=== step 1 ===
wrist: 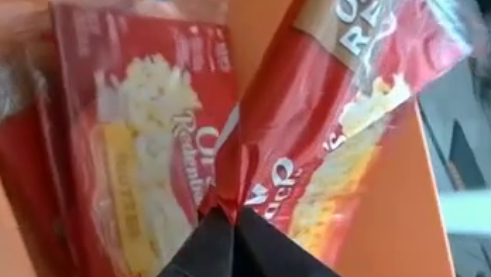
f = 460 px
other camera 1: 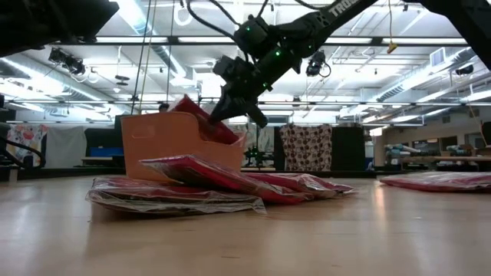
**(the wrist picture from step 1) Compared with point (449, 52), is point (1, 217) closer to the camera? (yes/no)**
Yes

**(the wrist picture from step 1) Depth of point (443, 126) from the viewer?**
120.6 inches

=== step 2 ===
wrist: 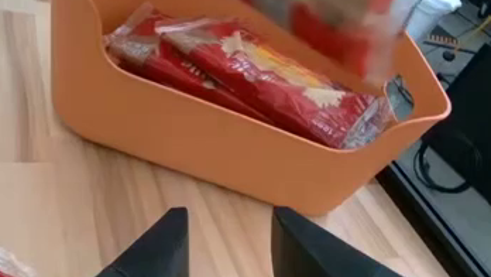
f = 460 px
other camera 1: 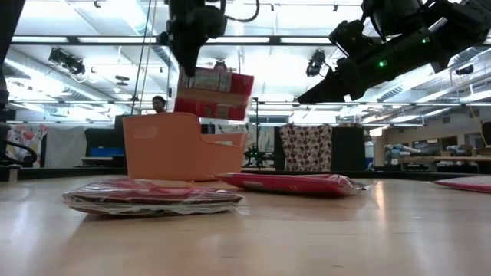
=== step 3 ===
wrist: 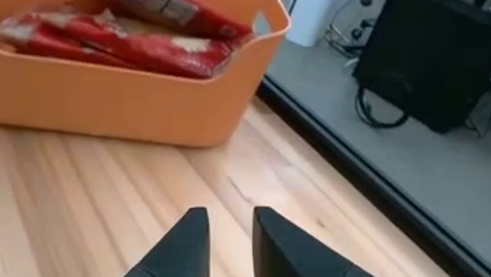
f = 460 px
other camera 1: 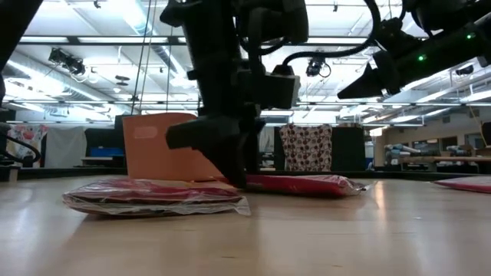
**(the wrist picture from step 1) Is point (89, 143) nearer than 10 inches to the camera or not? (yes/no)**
Yes

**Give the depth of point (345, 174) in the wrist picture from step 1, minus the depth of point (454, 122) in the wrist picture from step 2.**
-85.0 inches

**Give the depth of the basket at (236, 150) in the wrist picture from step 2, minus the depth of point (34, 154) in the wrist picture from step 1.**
5.8 inches

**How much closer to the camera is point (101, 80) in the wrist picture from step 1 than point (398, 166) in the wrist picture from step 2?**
11.5 inches

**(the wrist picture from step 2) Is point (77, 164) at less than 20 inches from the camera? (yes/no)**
Yes

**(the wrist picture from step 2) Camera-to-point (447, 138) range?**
91.0 inches

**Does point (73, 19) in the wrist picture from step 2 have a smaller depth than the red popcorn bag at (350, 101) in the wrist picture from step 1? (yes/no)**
No

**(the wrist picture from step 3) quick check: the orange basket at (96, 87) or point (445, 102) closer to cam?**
The orange basket at (96, 87)

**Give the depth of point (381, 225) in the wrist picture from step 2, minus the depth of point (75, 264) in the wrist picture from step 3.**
4.9 inches

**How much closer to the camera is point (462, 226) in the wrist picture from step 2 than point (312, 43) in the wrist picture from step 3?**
33.5 inches

